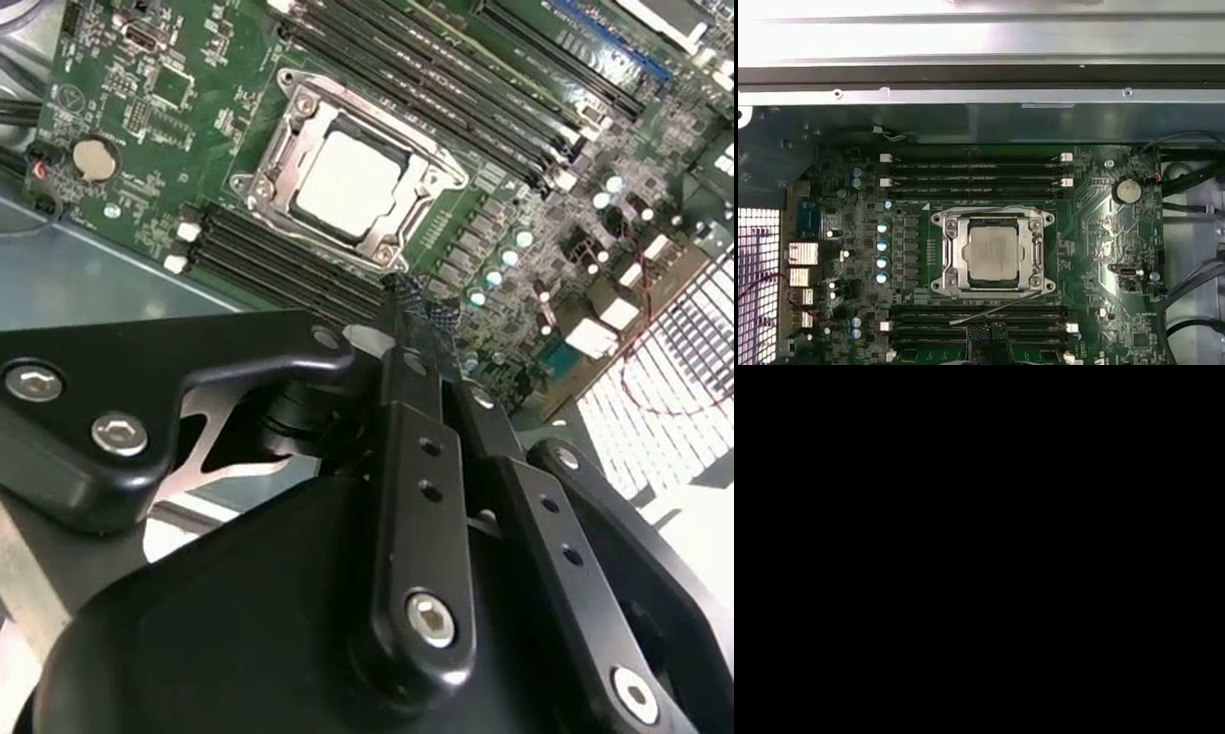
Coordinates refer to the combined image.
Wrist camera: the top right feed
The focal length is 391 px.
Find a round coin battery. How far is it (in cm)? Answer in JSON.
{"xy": [1129, 189], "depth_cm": 32.1}
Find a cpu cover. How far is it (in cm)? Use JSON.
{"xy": [992, 219], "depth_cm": 32.3}
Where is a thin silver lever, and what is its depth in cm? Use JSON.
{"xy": [992, 311], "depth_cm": 31.8}
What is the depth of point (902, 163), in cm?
32.9
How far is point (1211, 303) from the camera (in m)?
0.332
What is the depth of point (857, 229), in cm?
32.9
